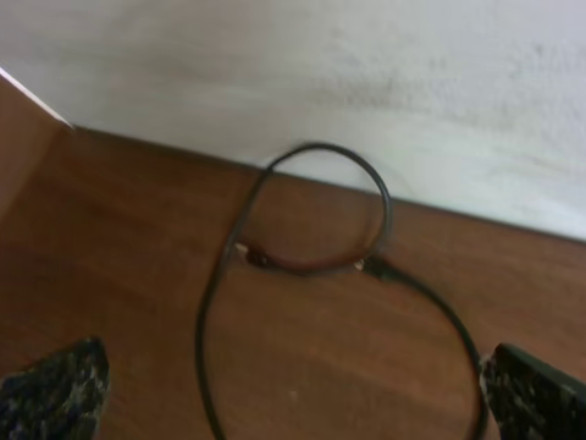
Not the pixel distance, the real one: how far is the spot at (110, 241) from the spot at (416, 39)? Spell it out.
Answer: Thirty-five centimetres
Not the pixel distance, the real one: how far is the spot at (424, 168) from the spot at (474, 235)? Spell it out.
Answer: Eight centimetres
Not the pixel distance, the real one: how far is the spot at (479, 405) from the spot at (226, 281)? Spell it out.
Answer: Twenty-two centimetres
Estimate the distance from the camera to the spot at (479, 405). Spell it out.
Answer: Twenty-seven centimetres
